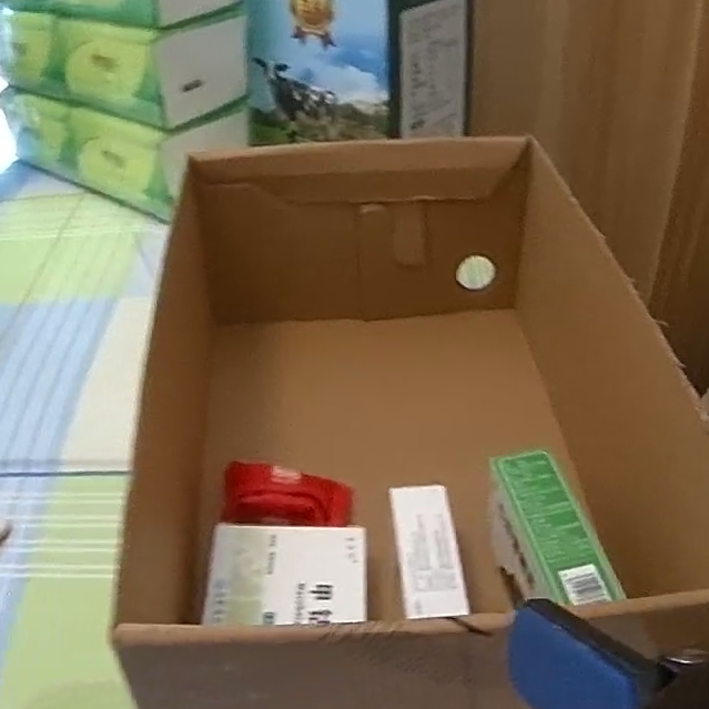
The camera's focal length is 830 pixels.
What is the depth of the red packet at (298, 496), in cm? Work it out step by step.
Actual span ≈ 7.0 cm
Edge pixels: (223, 491), (353, 500)
Apparent span = √((353 − 223)² + (500 − 491)²) = 130 px
Depth = focal length × actual span / apparent span = 830 × 7.0 / 130 = 44.7 cm
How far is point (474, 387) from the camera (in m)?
0.50
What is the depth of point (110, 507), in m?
0.46
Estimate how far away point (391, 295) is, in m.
0.54
